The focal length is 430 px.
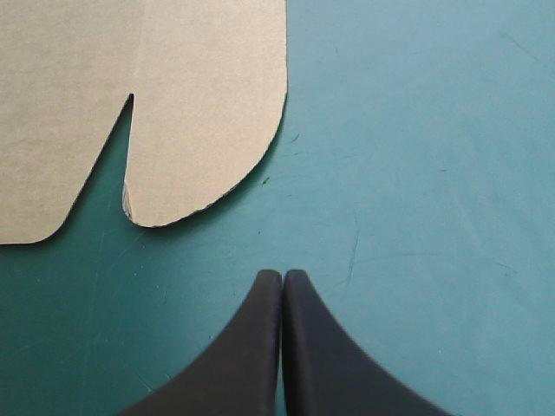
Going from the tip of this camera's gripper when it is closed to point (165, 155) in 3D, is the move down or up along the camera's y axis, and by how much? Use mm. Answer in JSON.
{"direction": "up", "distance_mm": 52}

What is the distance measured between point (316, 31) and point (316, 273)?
165 millimetres

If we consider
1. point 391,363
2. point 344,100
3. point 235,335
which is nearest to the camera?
point 235,335

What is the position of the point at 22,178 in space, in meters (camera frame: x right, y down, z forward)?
(-0.152, -0.006, 0.260)

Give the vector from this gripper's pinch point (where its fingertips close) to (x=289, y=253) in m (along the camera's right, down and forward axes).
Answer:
(0.006, 0.004, 0.111)

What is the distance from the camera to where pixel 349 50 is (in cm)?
28.4

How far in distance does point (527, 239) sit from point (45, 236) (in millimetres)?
264

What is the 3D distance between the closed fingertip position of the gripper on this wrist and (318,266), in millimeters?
109

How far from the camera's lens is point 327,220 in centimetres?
23.9

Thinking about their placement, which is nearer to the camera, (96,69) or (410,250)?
(410,250)

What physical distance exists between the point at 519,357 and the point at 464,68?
170mm

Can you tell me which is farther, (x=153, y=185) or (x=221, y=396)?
(x=153, y=185)

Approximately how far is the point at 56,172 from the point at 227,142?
4.10 inches

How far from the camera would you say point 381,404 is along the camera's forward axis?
6.2 cm

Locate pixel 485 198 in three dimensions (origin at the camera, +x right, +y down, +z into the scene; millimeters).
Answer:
(115, 6, 238)

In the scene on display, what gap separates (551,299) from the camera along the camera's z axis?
216 millimetres

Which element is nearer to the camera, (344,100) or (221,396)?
(221,396)

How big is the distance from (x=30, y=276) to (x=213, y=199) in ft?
0.352

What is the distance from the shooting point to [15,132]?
0.896 feet

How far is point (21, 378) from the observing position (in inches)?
8.54

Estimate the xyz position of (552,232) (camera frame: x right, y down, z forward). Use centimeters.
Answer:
(14.6, 2.4, 22.9)

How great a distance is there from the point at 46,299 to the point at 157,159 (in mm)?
96

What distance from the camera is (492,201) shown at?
0.237 m

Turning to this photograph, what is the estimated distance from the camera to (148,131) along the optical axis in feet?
0.877

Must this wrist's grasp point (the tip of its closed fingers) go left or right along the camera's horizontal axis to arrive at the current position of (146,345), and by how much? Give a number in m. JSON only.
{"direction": "left", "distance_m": 0.068}

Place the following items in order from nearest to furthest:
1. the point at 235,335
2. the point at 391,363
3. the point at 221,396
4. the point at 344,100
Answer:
the point at 221,396 < the point at 235,335 < the point at 391,363 < the point at 344,100

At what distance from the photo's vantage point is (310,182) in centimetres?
24.8
